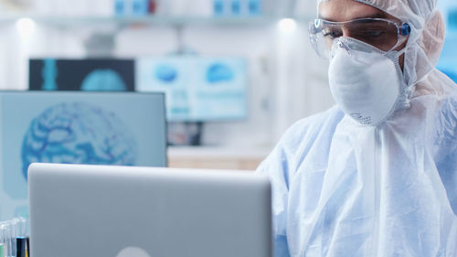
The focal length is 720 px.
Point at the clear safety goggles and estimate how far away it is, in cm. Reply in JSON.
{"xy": [358, 32], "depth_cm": 116.8}
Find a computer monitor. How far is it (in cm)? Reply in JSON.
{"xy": [196, 86], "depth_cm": 310.8}
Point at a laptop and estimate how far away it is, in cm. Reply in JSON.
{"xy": [147, 211], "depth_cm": 92.9}
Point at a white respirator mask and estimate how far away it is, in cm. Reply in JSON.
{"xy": [366, 80], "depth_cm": 115.1}
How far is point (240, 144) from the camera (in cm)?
317.1
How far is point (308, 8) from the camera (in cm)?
297.6
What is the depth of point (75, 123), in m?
1.319
